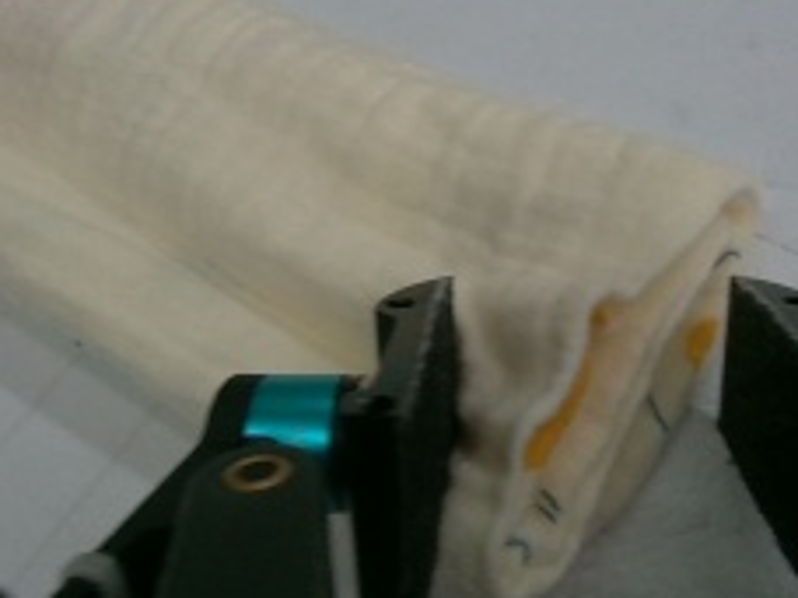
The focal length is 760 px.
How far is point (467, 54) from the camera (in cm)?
15.1
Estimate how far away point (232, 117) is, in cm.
11.6
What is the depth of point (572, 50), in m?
0.148
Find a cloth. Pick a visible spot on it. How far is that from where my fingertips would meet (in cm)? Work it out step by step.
Where the fingertips would meet: at (573, 358), depth ≈ 11.2 cm
Cloth: at (155, 159), depth ≈ 11.5 cm
Forward = object depth - fingertip depth = 11.5 - 11.2 = 0.3 cm
Right of the fingertips ≈ -6.3 cm
Down from the fingertips ≈ -3.0 cm
Total distance = √(forward² + right² + down²) = √(0.3² + (-6.3)² + (-3.0)²) = 7.0 cm
